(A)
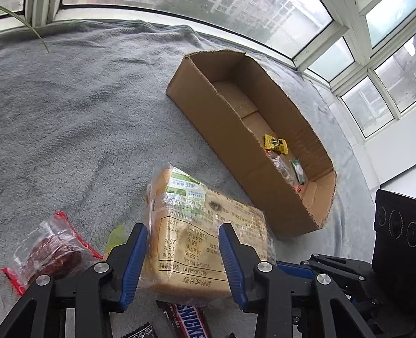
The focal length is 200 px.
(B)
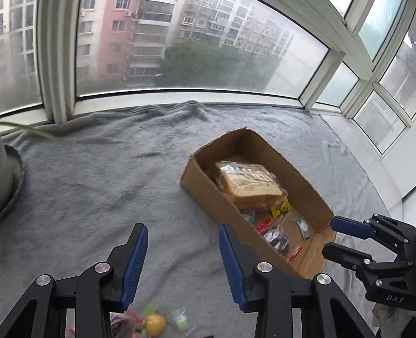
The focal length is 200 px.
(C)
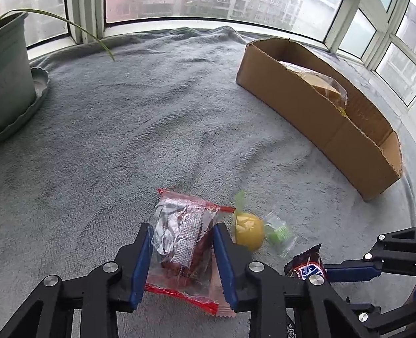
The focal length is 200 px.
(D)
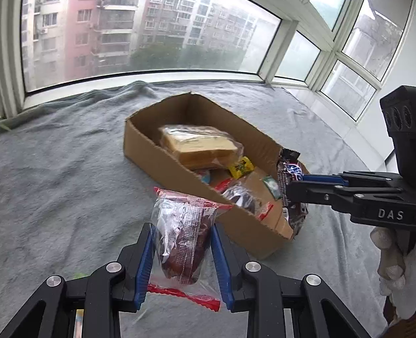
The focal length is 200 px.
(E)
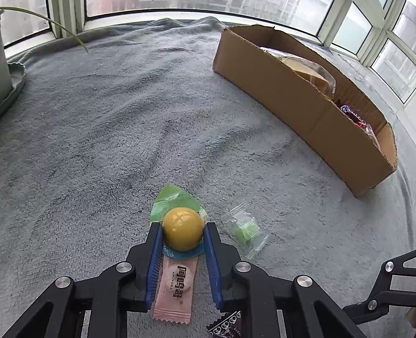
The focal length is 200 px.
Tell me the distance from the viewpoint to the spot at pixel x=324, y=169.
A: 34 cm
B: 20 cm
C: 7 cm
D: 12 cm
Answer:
B: 20 cm
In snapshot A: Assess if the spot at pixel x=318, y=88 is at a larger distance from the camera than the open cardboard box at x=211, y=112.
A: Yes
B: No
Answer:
A: Yes
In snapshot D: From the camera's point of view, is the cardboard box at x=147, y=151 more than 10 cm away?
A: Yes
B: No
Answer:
A: Yes
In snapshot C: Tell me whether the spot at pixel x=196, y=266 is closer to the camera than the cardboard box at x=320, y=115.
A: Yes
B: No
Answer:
A: Yes
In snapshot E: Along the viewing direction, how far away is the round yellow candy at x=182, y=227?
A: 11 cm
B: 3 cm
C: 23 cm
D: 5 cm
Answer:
A: 11 cm
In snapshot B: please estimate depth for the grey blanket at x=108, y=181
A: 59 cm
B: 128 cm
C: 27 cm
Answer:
C: 27 cm
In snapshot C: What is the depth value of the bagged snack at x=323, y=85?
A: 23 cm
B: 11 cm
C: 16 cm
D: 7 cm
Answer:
A: 23 cm
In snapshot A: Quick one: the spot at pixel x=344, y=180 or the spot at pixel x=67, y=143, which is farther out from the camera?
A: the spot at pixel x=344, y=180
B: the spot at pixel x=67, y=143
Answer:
A: the spot at pixel x=344, y=180
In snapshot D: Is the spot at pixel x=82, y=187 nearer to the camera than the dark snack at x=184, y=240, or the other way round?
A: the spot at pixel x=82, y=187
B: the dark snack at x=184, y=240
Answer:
B: the dark snack at x=184, y=240
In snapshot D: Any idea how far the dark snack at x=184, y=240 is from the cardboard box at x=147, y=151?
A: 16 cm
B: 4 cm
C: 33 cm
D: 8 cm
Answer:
A: 16 cm
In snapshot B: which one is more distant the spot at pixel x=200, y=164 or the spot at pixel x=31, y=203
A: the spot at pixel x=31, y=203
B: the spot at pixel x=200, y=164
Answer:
B: the spot at pixel x=200, y=164
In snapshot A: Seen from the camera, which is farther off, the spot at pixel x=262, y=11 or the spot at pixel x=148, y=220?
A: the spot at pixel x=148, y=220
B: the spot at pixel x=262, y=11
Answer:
B: the spot at pixel x=262, y=11
